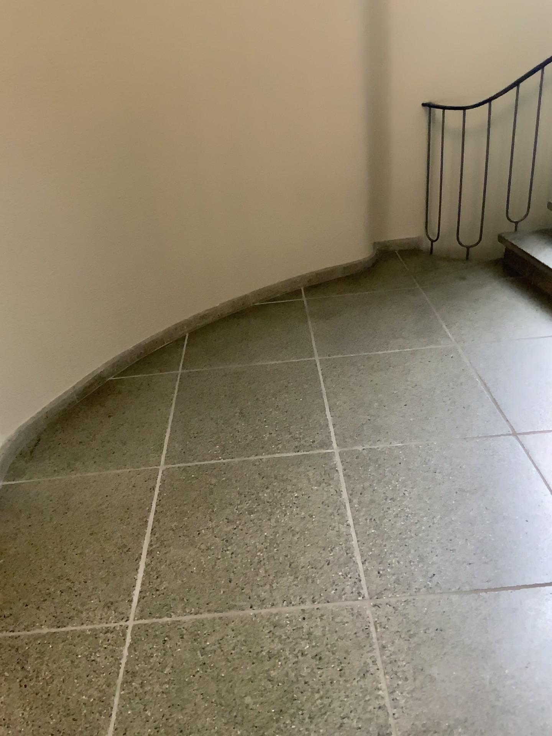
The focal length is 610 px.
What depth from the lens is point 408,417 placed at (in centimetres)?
248

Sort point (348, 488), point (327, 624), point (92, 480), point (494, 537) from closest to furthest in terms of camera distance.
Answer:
point (327, 624) < point (494, 537) < point (348, 488) < point (92, 480)

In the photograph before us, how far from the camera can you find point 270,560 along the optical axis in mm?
1887

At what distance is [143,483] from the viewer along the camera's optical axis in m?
2.27

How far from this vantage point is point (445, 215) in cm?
407

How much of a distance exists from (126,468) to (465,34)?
10.2 ft

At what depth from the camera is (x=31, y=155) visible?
2402mm

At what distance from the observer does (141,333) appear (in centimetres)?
313

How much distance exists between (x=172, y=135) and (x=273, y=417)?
1.46 meters

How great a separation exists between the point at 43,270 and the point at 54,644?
1480 millimetres

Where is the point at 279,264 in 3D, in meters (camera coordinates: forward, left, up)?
(3.65, -0.02, 0.57)

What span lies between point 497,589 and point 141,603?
1.02 m

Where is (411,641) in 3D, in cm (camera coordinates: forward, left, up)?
(160, -36, -74)

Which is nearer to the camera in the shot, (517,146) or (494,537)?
(494,537)

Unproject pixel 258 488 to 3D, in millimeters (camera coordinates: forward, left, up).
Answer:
(2184, 57, -461)

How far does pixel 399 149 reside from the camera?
12.6 ft

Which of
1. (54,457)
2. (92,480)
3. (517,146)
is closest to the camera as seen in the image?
(92,480)

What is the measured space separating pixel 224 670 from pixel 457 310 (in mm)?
2310

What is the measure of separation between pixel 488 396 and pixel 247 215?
166 centimetres

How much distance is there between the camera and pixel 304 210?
3584 millimetres

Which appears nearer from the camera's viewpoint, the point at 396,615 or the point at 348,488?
the point at 396,615

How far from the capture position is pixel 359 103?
350 cm

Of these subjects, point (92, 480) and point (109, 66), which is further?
point (109, 66)
